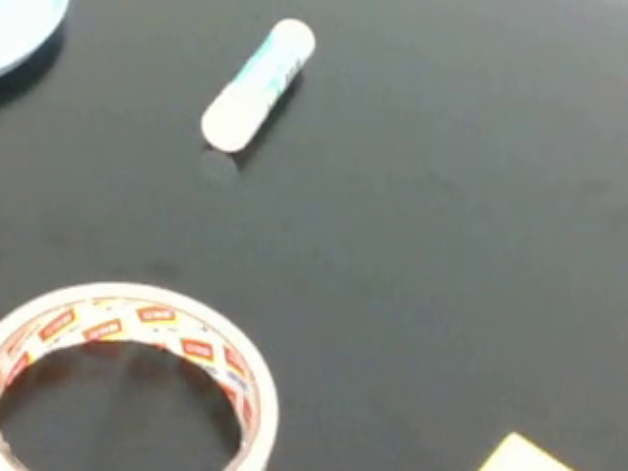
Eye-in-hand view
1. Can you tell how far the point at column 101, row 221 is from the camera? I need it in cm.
41.2 centimeters
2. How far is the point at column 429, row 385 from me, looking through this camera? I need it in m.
0.386 meters
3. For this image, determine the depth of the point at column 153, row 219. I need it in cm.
41.8 centimeters
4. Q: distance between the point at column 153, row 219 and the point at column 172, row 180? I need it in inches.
0.9 inches
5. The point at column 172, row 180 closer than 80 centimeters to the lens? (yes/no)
Yes
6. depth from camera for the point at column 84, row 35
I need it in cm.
49.2 centimeters
